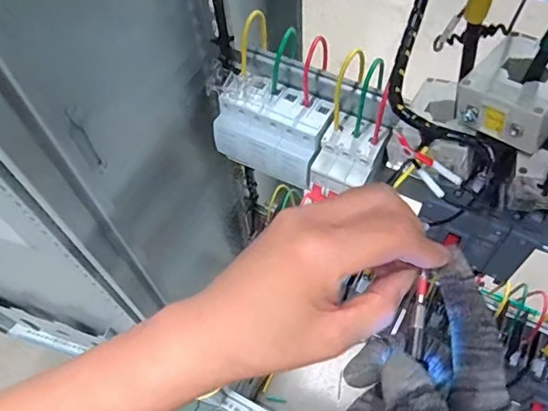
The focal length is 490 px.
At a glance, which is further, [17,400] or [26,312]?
[26,312]

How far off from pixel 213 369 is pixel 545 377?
0.53 m

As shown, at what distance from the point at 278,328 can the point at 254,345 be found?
1.6 cm

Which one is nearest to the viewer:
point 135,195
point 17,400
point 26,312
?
point 17,400

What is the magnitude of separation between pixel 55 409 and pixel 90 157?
23.4 cm

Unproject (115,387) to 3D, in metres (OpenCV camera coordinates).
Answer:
(-0.084, 0.096, 0.261)

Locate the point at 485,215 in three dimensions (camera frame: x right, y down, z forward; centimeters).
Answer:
(17.8, 0.9, 40.9)

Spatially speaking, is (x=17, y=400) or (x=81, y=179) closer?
(x=17, y=400)

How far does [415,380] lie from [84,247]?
0.35 m

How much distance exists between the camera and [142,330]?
27.3cm

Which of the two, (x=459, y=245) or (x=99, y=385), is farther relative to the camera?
(x=459, y=245)

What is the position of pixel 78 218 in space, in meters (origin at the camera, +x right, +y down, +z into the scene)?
(-0.177, 0.011, 0.448)

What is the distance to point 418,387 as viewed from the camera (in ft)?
0.72

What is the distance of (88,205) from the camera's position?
1.446 feet

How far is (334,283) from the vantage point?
0.23m

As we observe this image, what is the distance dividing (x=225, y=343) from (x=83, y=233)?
26.9 cm

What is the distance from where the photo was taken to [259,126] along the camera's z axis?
0.49 meters

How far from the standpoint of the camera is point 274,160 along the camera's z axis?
0.49 metres

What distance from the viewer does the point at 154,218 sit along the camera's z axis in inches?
23.31

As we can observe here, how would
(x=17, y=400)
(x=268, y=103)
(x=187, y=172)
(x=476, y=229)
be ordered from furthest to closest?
(x=187, y=172), (x=268, y=103), (x=476, y=229), (x=17, y=400)

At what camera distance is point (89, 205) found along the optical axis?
442mm

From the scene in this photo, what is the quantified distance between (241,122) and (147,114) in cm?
9.9

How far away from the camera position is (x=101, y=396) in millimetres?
262
